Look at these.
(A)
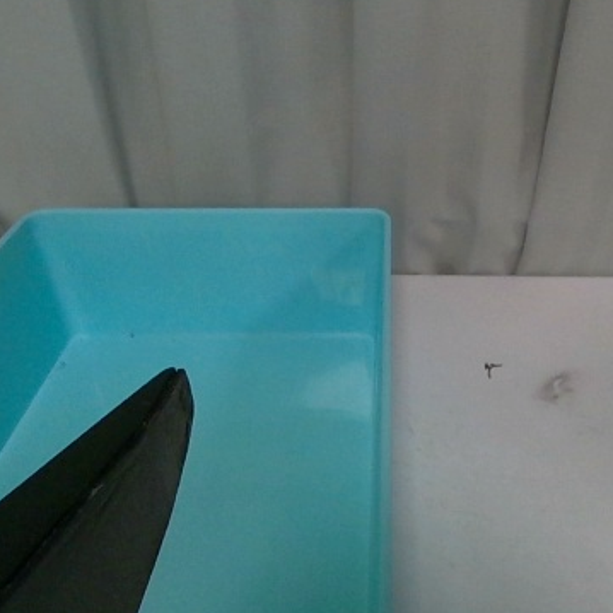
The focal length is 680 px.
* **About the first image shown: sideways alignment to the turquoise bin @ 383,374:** left: 1.4 centimeters
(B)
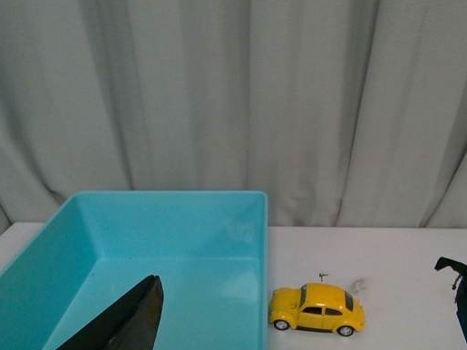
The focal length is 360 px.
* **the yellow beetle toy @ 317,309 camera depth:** 38.1 centimeters
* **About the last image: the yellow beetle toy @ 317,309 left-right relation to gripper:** right
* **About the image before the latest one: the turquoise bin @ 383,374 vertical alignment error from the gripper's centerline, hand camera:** down: 15.7 centimeters
